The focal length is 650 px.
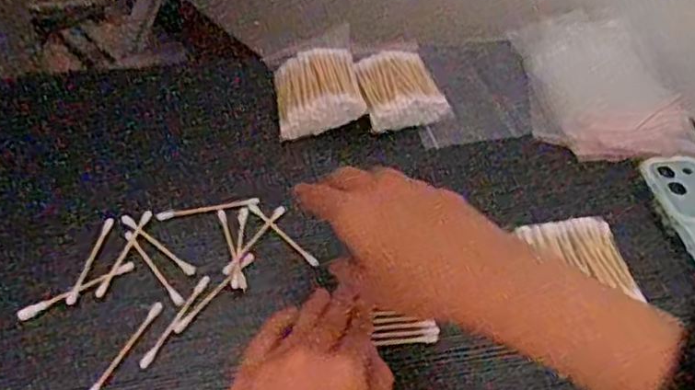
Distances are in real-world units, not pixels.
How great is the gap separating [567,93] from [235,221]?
281 millimetres

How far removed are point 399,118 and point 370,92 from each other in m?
0.03

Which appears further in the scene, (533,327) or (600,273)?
(600,273)

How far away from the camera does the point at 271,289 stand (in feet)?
1.35

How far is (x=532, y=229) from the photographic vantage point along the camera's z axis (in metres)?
0.43

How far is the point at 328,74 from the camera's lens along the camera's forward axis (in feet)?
1.67

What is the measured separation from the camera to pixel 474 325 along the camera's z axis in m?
0.29

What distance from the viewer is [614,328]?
0.26 meters

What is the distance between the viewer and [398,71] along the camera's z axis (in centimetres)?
52.4

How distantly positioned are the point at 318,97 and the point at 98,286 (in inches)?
8.17

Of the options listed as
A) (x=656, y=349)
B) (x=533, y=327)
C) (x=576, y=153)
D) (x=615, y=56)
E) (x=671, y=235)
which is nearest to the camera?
(x=656, y=349)

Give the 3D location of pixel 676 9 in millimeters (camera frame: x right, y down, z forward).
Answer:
(282, -159, 557)

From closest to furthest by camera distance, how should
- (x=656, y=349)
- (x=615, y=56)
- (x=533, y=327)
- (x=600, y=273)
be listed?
(x=656, y=349) < (x=533, y=327) < (x=600, y=273) < (x=615, y=56)

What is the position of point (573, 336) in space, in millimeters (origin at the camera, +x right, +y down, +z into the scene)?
(94, 59, 271)

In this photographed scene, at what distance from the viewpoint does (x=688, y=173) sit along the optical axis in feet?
1.57

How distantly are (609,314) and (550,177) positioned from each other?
0.23 meters

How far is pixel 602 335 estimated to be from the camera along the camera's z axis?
0.27 metres

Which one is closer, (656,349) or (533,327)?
(656,349)

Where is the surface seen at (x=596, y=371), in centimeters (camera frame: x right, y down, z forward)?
(9.9, 7.0, 25.7)

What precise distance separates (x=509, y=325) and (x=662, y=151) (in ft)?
0.92

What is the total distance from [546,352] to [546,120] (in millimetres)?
289

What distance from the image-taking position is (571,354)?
26.6 centimetres

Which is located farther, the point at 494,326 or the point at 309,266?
the point at 309,266
